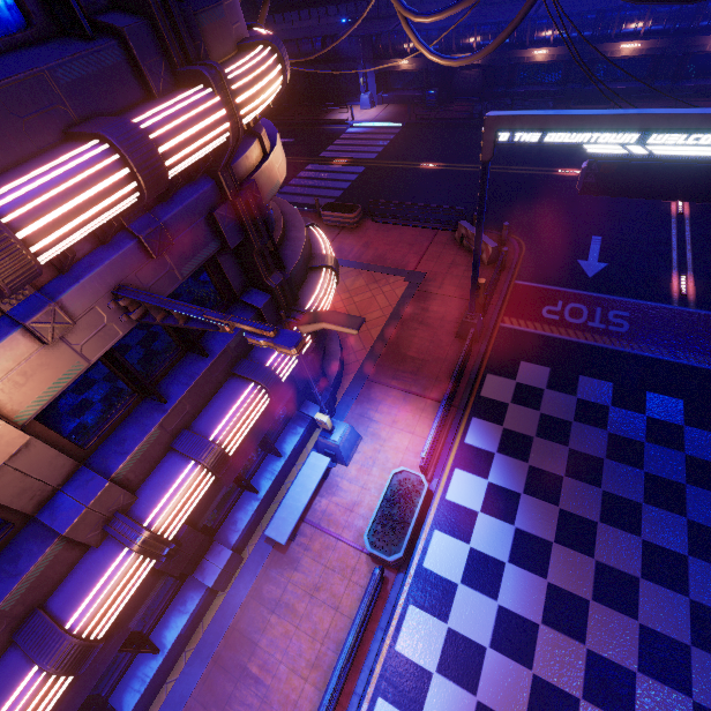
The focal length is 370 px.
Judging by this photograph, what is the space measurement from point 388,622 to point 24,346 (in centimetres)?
904

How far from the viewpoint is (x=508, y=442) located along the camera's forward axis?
11.0 meters

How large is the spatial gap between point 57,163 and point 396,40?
3315 cm

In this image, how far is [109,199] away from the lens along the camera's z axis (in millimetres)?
4207

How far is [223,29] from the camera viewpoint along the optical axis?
19.4ft

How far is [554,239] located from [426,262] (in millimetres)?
5889

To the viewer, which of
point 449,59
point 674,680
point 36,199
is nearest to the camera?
point 36,199

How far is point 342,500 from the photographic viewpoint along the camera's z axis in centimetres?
1057

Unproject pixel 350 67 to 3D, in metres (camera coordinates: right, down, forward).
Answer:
(-0.41, -23.93, 30.44)

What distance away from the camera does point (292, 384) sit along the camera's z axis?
403 inches

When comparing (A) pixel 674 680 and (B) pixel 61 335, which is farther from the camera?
(A) pixel 674 680

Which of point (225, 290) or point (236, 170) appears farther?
point (225, 290)

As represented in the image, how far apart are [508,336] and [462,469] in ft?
18.1

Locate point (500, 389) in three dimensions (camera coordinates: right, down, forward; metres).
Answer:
(4.81, 1.12, 12.20)

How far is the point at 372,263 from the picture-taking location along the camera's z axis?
1740cm

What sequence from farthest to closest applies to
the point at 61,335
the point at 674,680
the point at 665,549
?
the point at 665,549
the point at 674,680
the point at 61,335

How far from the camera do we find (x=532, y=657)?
7943 millimetres

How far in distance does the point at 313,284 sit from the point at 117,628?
809 centimetres

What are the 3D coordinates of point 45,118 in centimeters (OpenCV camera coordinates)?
(-351, -269, 420)

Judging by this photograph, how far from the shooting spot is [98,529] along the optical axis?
5964 mm

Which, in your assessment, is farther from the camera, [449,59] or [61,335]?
[449,59]

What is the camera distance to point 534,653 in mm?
7969

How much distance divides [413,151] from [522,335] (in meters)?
17.6
